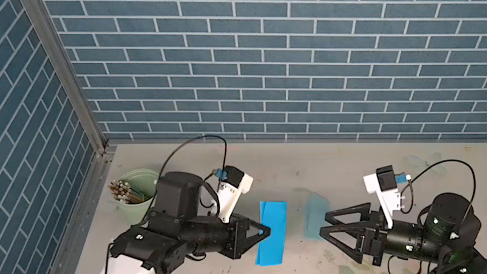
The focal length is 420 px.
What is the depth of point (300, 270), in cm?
97.6
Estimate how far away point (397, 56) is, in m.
1.051
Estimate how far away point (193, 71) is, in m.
1.086
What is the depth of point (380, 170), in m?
0.654
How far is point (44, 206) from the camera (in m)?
0.984
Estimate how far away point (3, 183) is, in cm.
84.5
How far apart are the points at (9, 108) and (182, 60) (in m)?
0.396
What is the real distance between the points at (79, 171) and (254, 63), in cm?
57.6
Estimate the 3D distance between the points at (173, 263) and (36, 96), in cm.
63.6
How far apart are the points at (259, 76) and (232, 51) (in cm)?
9.7
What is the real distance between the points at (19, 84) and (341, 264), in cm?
81.1
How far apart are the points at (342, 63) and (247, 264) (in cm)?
55.2
